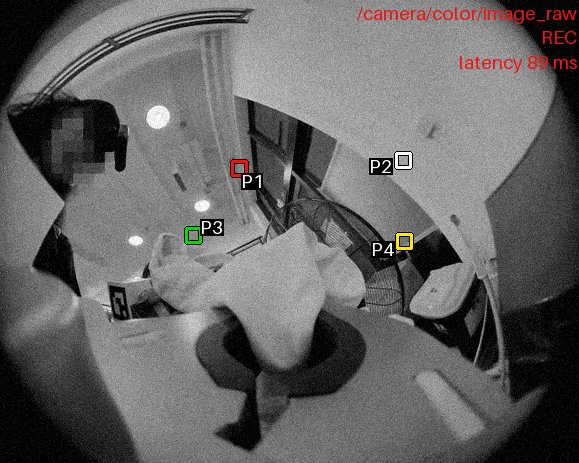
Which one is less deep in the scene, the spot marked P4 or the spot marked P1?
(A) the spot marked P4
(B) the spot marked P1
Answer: A
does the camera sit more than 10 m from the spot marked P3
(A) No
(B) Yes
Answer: A
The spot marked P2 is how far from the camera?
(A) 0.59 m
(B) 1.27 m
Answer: A
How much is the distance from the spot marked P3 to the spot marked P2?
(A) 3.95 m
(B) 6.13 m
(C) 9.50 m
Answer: B
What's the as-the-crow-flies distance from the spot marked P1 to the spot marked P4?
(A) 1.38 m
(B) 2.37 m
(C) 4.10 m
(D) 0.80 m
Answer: C
